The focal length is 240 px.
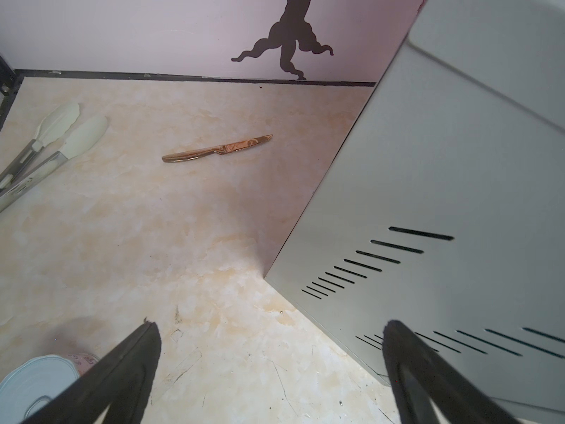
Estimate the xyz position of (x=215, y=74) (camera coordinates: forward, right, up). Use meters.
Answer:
(0.551, -0.162, 0.312)

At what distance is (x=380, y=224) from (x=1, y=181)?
0.51 m

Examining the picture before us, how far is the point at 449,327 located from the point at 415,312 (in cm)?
2.0

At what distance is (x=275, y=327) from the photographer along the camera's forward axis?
1.109 ft

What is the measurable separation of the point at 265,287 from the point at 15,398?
269 millimetres

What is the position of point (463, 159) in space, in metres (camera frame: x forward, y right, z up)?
(0.090, 0.066, 0.018)

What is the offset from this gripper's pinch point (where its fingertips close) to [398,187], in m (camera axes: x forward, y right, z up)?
(0.018, 0.060, 0.058)

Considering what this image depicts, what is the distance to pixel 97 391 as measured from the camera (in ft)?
0.21

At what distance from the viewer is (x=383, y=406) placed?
32.8 centimetres

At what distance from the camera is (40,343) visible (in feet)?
0.90

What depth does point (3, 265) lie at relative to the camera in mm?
297

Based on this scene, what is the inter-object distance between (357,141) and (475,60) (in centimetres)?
4.6

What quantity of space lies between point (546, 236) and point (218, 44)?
0.59m

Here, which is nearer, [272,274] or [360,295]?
[360,295]

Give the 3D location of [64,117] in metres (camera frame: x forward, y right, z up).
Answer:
(0.389, -0.385, 0.156)

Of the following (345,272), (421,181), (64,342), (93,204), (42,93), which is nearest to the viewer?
(421,181)

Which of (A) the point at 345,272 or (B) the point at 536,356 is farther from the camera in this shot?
(A) the point at 345,272

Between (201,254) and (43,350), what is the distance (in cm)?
20.4

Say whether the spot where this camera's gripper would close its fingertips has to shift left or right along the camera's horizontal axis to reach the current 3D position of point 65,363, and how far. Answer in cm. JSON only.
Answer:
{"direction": "left", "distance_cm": 20.8}

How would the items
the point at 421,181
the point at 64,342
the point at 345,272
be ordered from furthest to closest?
the point at 64,342
the point at 345,272
the point at 421,181

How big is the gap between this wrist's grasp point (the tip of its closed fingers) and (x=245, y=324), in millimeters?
259

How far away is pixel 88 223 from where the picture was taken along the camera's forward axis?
1.117 feet

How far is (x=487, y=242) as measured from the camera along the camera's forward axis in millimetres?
107

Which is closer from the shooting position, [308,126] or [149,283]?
[149,283]

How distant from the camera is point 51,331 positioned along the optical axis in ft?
0.92

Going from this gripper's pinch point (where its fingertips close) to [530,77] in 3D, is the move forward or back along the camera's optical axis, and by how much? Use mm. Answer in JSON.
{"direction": "back", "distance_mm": 30}

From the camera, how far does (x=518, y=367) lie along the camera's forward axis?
0.15 meters
